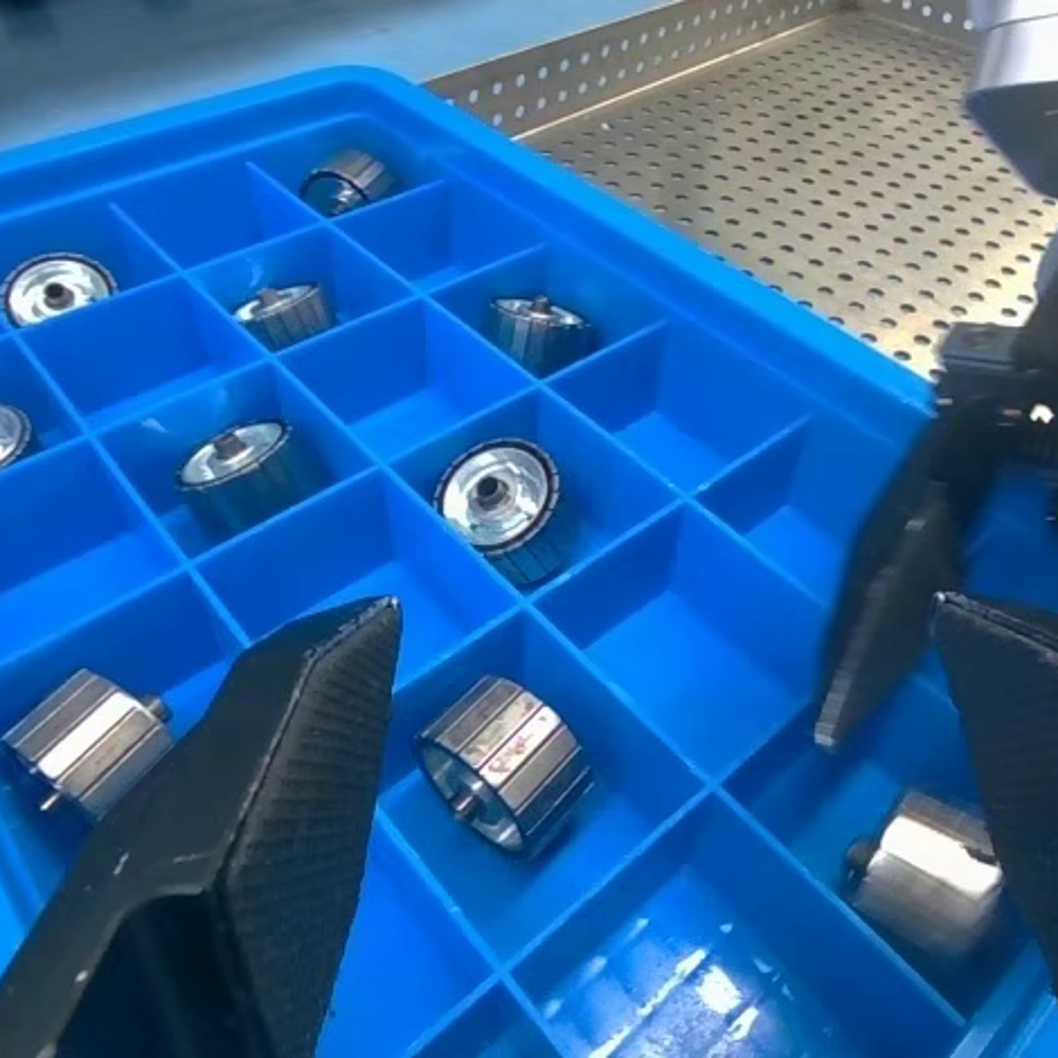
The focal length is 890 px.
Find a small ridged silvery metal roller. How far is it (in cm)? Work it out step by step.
Location: (503, 759)
Edges: (451, 710), (564, 823)
Apparent size = sqrt((564 - 451)**2 + (823 - 710)**2) = 160 px
True size ~ 3.5 cm
Depth = focal length * true size / apparent size = 890 * 3.5 / 160 = 19.5 cm
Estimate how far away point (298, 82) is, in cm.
33.2
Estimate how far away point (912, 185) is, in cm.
43.7
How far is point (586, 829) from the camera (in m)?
0.201
